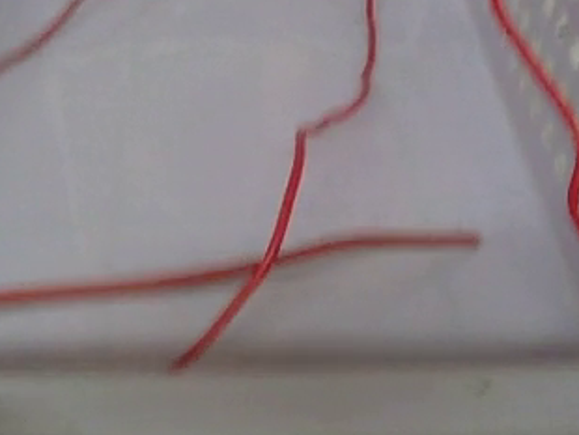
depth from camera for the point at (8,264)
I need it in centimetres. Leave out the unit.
22.9
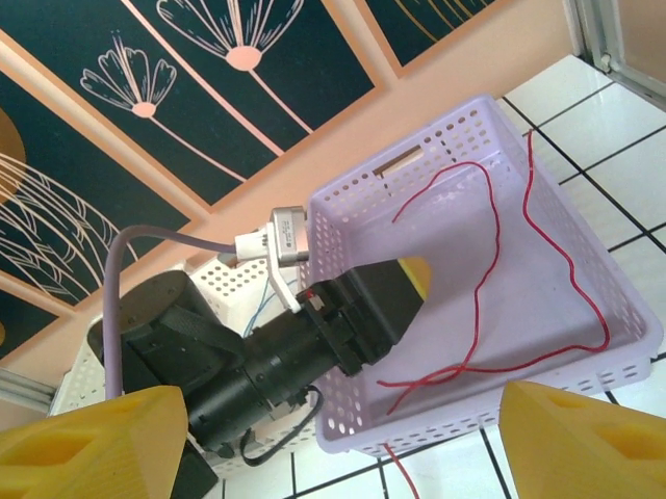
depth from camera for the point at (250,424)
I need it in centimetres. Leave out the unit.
27.3
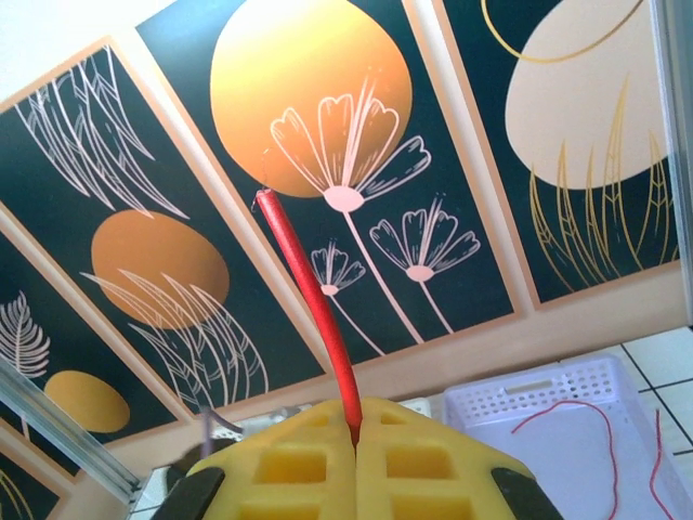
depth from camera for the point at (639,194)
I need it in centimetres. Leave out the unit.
59.4
